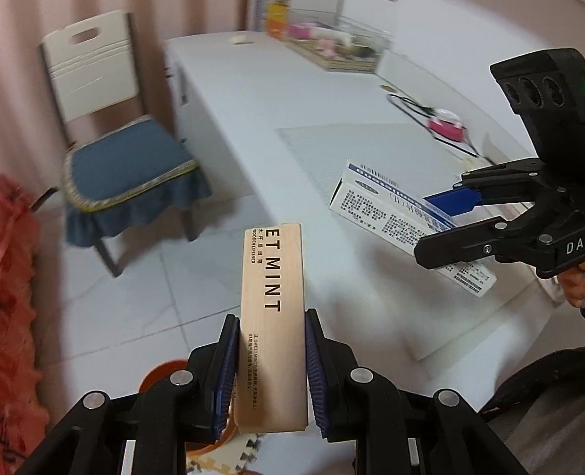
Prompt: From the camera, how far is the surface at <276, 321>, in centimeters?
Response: Roughly 10.9 centimeters from the viewpoint.

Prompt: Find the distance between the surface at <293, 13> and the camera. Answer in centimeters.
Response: Roughly 76.9 centimeters from the viewpoint.

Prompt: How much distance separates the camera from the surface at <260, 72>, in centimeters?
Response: Roughly 66.3 centimeters.

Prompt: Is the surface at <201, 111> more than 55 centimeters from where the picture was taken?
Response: Yes

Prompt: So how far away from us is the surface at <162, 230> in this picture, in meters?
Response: That's 1.175 meters.

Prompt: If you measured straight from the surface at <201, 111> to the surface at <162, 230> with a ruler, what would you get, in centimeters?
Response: Around 54.8 centimeters.

